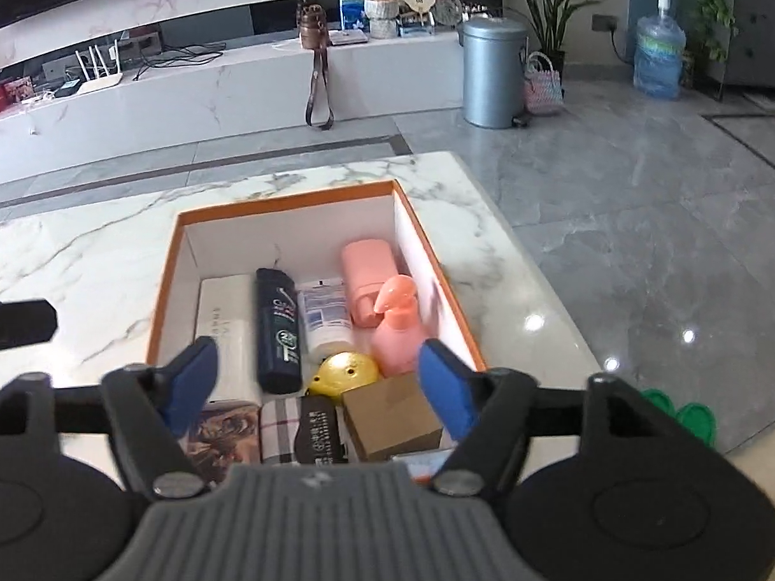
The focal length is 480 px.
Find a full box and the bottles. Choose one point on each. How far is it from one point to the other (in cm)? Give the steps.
Full box: pixel (166, 289), depth ≈ 36.6 cm
Bottles: pixel (279, 340), depth ≈ 40.7 cm
Gap in the image plane ≈ 10.0 cm
Depth gap = 40.7 − 36.6 = 4.1 cm
Straight-line distance = √(gap in the image plane² + depth gap²) = √(10.0² + 4.1²) = 10.8 cm
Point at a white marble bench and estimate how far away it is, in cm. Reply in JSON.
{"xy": [74, 251], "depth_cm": 62.2}
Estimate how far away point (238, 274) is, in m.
0.485
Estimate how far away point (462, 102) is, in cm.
188.7
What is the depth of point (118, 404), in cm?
7.5
